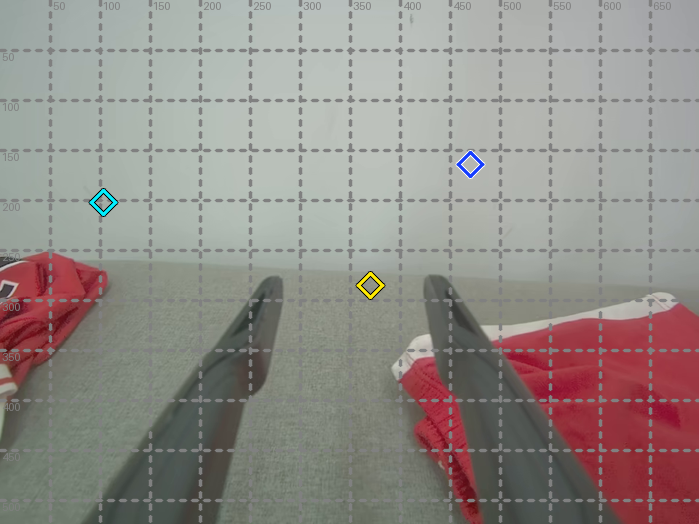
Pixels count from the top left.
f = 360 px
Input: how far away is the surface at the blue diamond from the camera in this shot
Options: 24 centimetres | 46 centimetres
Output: 46 centimetres
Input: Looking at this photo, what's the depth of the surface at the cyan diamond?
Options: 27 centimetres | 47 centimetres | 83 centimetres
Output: 47 centimetres
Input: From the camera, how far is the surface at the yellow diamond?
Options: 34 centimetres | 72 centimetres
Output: 34 centimetres
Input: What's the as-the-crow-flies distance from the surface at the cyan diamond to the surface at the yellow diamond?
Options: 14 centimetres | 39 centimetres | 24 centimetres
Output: 39 centimetres
